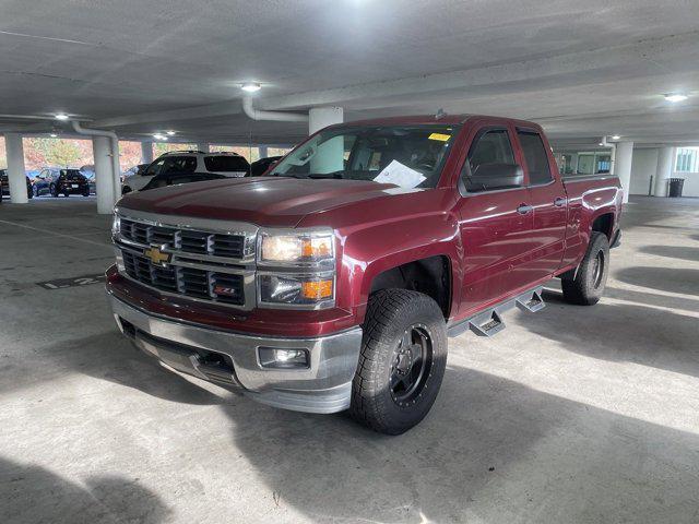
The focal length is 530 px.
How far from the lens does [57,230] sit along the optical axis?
12.8 metres

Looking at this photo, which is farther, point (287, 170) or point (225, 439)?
point (287, 170)

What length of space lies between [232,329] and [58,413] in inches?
63.4

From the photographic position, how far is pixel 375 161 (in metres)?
3.86

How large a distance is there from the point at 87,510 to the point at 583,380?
10.7 ft

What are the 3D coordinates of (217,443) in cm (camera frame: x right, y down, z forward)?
(-74, 102, 300)

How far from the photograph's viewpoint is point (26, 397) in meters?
3.57

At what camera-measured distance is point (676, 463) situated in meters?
2.81

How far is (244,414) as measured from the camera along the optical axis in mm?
3352

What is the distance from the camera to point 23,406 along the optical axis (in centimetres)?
344

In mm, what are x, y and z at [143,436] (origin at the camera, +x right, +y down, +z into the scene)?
(-1188, 1005, 3084)

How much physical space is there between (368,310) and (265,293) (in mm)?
600

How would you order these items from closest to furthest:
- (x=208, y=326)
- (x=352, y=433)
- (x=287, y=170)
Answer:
(x=208, y=326) < (x=352, y=433) < (x=287, y=170)

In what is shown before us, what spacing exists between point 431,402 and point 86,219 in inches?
585

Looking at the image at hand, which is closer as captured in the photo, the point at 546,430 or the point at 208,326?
the point at 208,326

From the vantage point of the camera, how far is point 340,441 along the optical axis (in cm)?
305

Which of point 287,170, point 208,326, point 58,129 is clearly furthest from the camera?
point 58,129

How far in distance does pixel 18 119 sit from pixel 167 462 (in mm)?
19508

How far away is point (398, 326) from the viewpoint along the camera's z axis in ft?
9.39

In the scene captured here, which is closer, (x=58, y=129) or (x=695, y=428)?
(x=695, y=428)

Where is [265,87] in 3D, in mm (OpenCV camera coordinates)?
(-1624, -3386, 10391)

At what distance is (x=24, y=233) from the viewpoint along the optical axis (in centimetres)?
1229

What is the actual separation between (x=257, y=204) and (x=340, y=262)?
0.55 m
